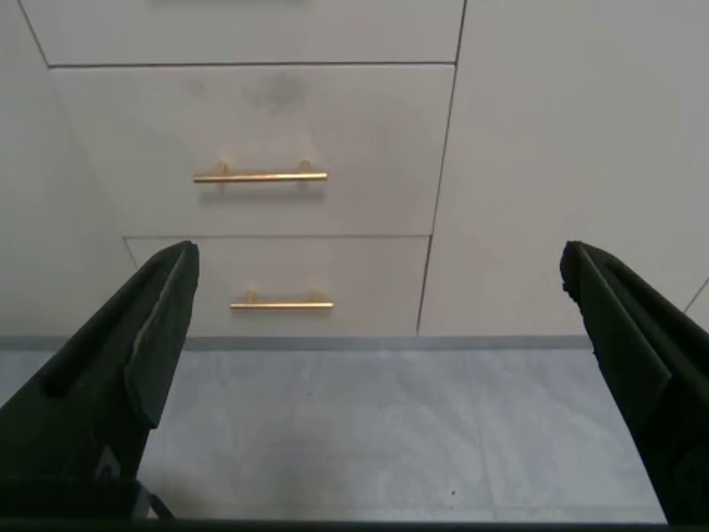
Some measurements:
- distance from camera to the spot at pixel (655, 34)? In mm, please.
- 475 mm, roughly.
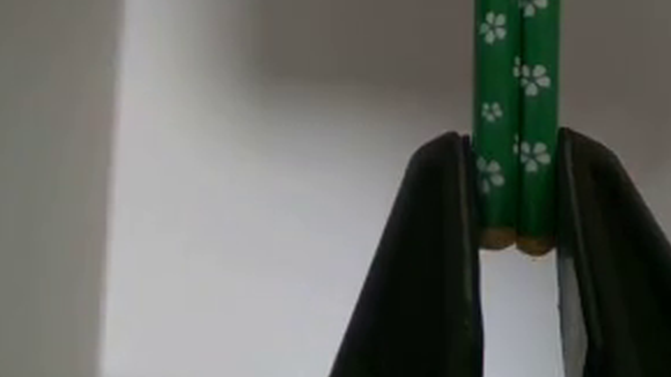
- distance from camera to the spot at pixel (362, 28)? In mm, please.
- 160 mm, roughly.
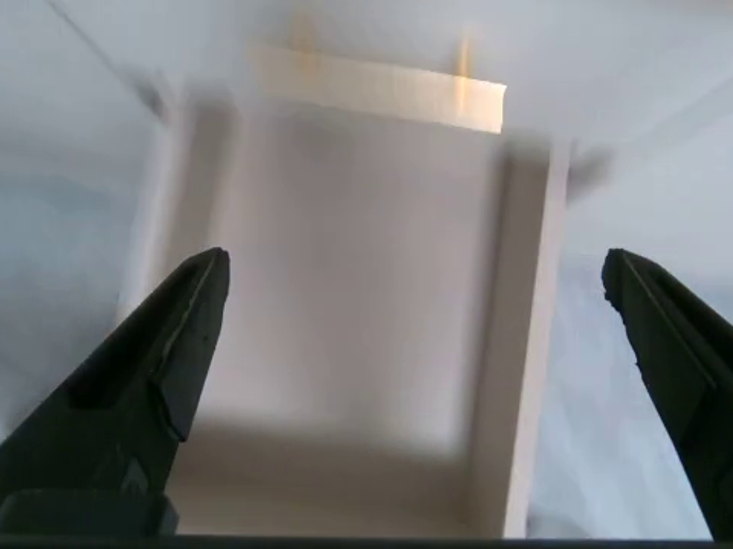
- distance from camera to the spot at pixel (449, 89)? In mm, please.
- 315 mm, roughly.
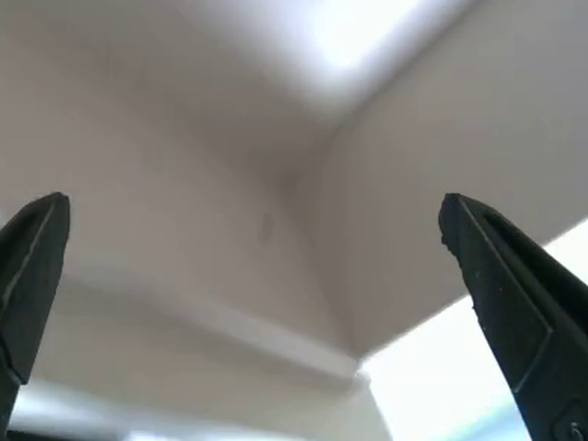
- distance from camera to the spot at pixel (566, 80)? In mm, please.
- 225 mm, roughly.
